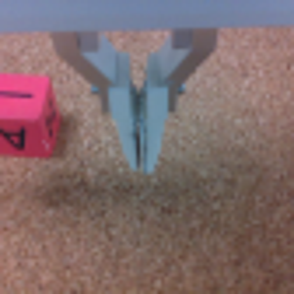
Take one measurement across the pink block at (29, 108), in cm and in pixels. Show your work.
Actual size: about 4.5 cm
Endpoints: (29, 78), (29, 155)
Apparent size = 155 - 78 = 77 px
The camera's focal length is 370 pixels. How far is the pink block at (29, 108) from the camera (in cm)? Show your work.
Distance from the camera = focal length * actual size / apparent size = 370 * 4.5 / 77 = 21.6 cm
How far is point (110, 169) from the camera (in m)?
0.22
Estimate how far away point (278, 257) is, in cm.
19.2
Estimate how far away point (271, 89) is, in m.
0.27
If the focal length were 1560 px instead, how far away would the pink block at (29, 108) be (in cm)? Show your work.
Distance from the camera = focal length * actual size / apparent size = 1560 * 4.5 / 77 = 91.2 cm
